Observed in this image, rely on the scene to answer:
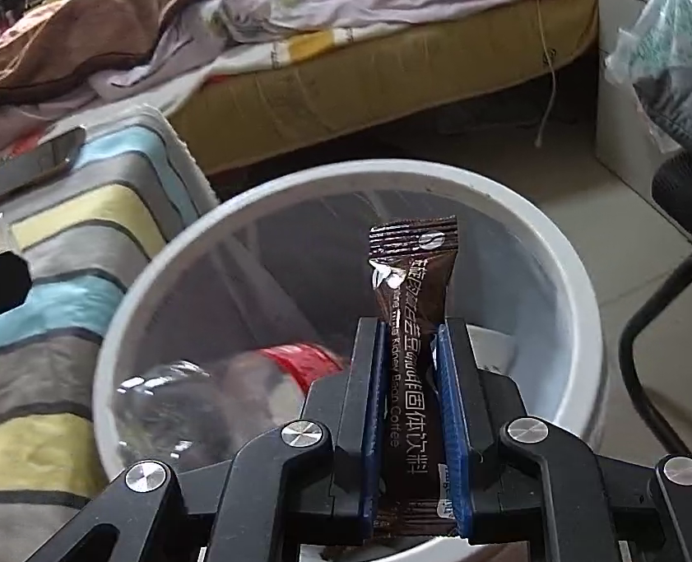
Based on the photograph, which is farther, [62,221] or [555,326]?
[62,221]

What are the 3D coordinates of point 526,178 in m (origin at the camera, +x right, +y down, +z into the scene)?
(0.378, -0.212, 1.005)

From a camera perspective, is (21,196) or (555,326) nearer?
(555,326)

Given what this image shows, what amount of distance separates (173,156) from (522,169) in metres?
0.786

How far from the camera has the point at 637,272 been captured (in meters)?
0.784

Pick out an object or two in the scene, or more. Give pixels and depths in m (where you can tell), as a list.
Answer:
- brown coffee sachet (411, 289): 0.131 m
- white trash bin (571, 273): 0.207 m
- clear bottle (186, 396)

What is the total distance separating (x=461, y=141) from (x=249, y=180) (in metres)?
0.516

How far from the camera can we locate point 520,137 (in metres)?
1.095

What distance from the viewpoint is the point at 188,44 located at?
31.74 inches

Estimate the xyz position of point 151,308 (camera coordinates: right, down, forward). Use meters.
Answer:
(-0.108, 0.018, 0.269)

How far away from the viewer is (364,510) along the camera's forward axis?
72mm

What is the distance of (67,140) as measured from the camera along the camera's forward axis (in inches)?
17.41

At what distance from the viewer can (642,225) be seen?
2.787ft

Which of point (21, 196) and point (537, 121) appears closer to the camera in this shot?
point (21, 196)

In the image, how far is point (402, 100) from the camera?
0.843 meters

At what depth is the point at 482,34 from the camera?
786 millimetres

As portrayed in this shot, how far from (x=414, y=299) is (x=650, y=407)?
65.1 centimetres

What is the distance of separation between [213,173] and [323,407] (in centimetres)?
83.3
